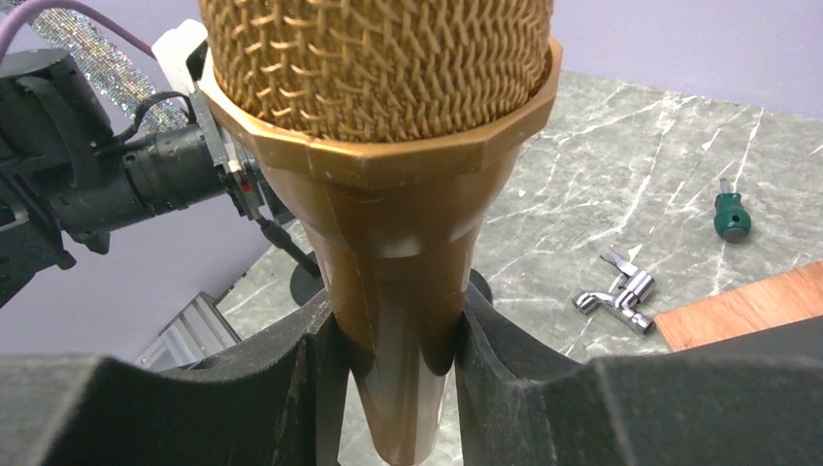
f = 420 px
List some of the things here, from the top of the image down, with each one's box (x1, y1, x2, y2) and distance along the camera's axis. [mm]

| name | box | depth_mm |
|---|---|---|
| green screwdriver | [713, 178, 752, 243] | 466 |
| chrome metal faucet | [573, 247, 656, 335] | 472 |
| brown wooden board | [654, 262, 823, 351] | 421 |

